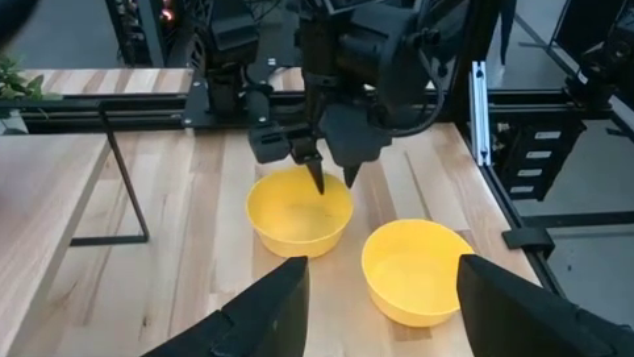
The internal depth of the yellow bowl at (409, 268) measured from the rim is 1.6 inches.
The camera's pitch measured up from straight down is 49°.
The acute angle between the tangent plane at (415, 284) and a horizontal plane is 1°.
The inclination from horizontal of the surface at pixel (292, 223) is 4°.
